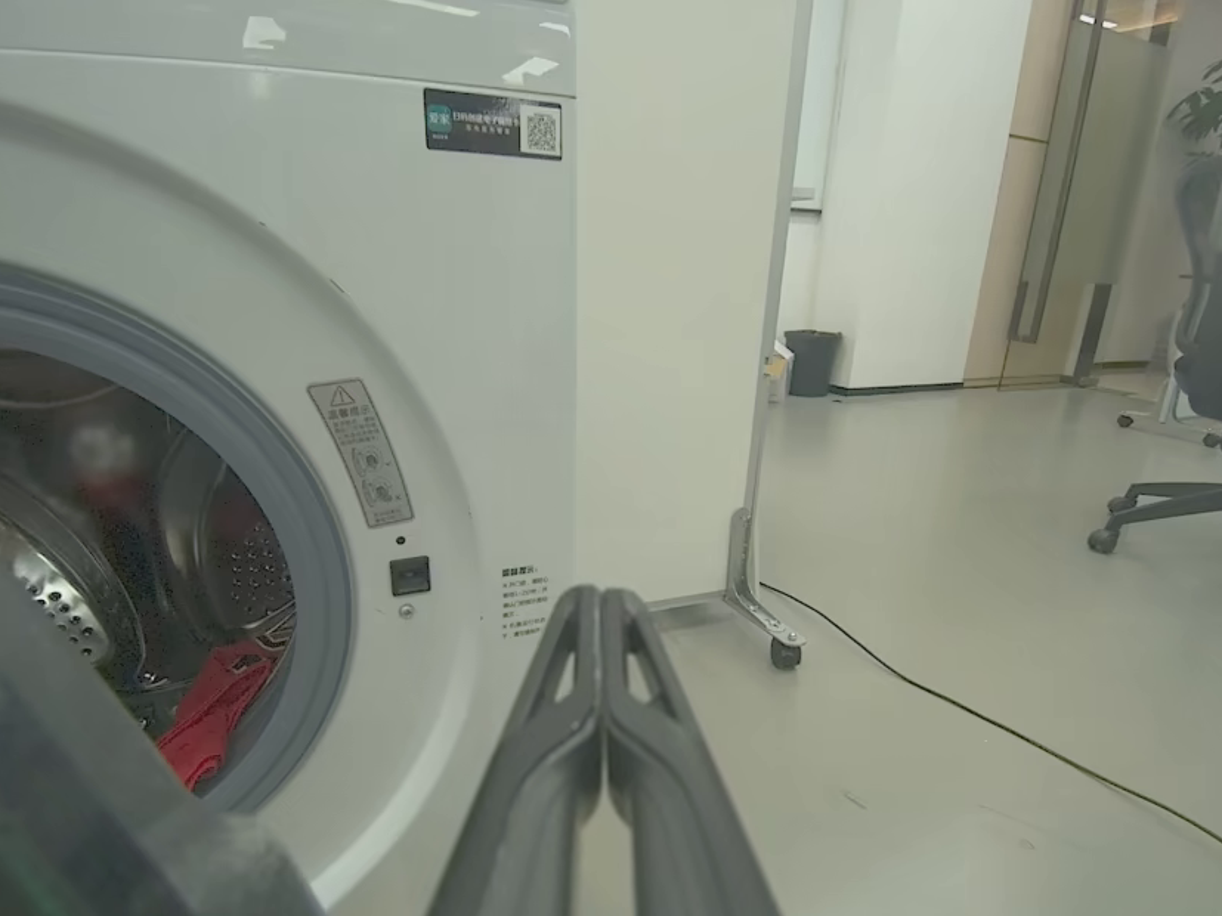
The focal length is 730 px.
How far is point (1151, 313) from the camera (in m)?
3.193
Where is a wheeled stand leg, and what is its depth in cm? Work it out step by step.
Pixel: (741, 572)
Endpoints: (730, 540), (786, 669)
Size in the image = √((786 - 730)² + (669 - 540)²) = 141 px
Actual size ≈ 22.2 cm
Distance = focal length · actual size / size in the image = 730 · 22.2 / 141 = 114.9 cm
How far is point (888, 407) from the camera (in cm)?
291.9
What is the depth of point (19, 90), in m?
0.224
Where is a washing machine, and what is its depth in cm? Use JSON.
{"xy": [136, 207], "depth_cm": 26.5}
